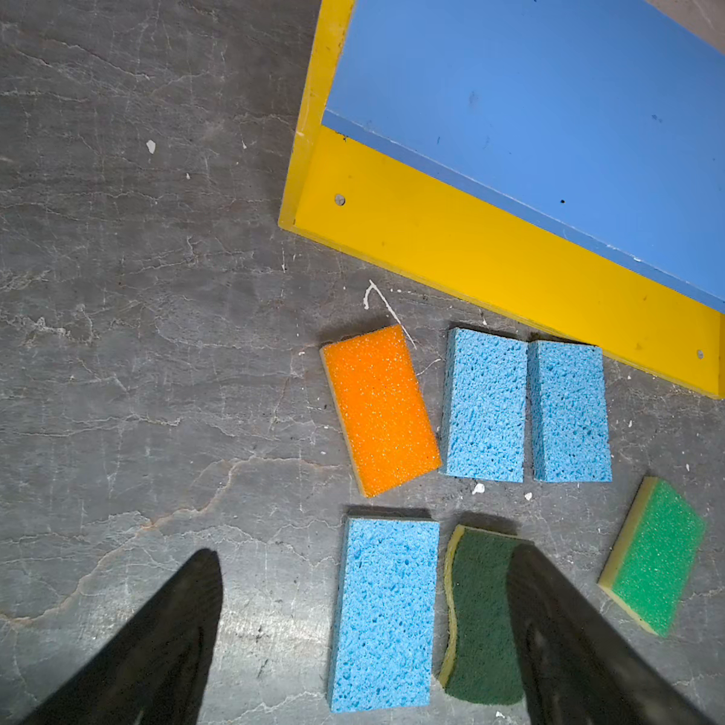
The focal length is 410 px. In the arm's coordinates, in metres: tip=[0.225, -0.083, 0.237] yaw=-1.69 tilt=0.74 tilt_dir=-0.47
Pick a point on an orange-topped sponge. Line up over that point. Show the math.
Orange-topped sponge: at (381, 409)
Going straight down, the gripper lands at: (273, 484)
Error right in the picture ≈ 0.079 m
Error up in the picture ≈ 0.053 m
Picture right, in the arm's axes = (cos(yaw), sin(yaw)) = (cos(-1.69), sin(-1.69)) = (-0.119, -0.993)
Picture up, in the arm's axes = (-sin(yaw), cos(yaw)) = (0.993, -0.119)
Move = error right × picture right + error up × picture up = 0.079 × (-0.119, -0.993) + 0.053 × (0.993, -0.119) = (0.043, -0.085) m
Goal = tip + move = (0.225, -0.083) + (0.043, -0.085) = (0.268, -0.168) m
Distance to move = √(0.043² + (-0.085)²) = 0.095 m
Lined up already (within 0.02 m)? 0.095 ≥ 0.02, so no
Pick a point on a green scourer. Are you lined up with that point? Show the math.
Green scourer: at (651, 560)
Going straight down, the gripper lands at: (273, 484)
Error right in the picture ≈ 0.342 m
Error up in the picture ≈ -0.073 m
Picture right, in the arm's axes = (cos(yaw), sin(yaw)) = (cos(-1.69), sin(-1.69)) = (-0.119, -0.993)
Picture up, in the arm's axes = (-sin(yaw), cos(yaw)) = (0.993, -0.119)
Move = error right × picture right + error up × picture up = 0.342 × (-0.119, -0.993) + (-0.073) × (0.993, -0.119) = (-0.113, -0.331) m
Goal = tip + move = (0.225, -0.083) + (-0.113, -0.331) = (0.112, -0.414) m
Distance to move = √((-0.113)² + (-0.331)²) = 0.350 m
Lined up (within 0.02 m)? 0.350 ≥ 0.02, so no
